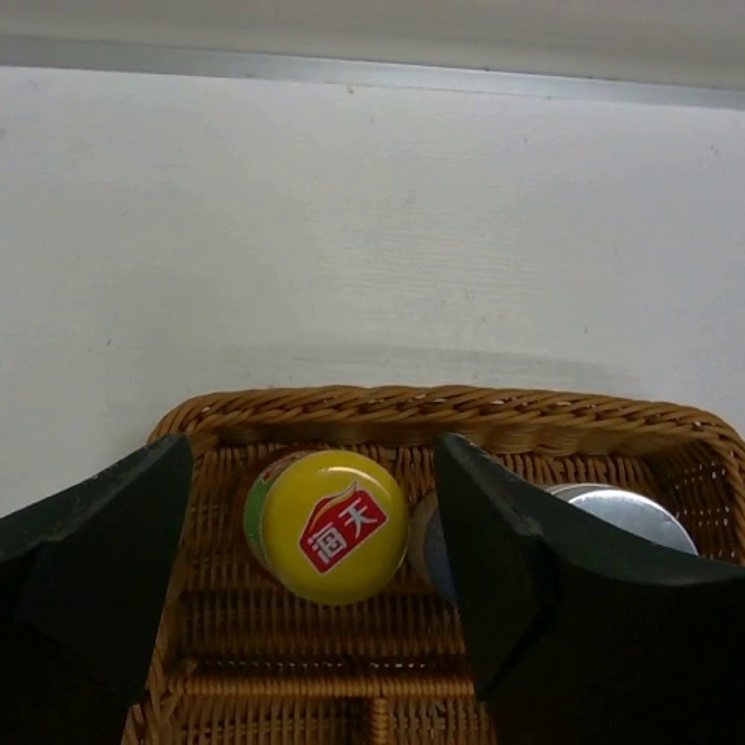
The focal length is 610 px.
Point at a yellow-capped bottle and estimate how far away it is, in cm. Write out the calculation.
Position in the image: (325, 512)
Endpoints: (325, 450), (325, 602)
Span in pixels = 602 - 450 = 152 px
Physical span ≈ 3.3 cm
Distance from the camera = focal length * physical span / span in pixels = 610 * 3.3 / 152 = 13.2 cm
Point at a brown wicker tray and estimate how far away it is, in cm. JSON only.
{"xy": [255, 663], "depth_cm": 29.4}
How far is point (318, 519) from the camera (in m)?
0.131
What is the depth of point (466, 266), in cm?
36.6
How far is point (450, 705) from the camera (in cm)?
30.3
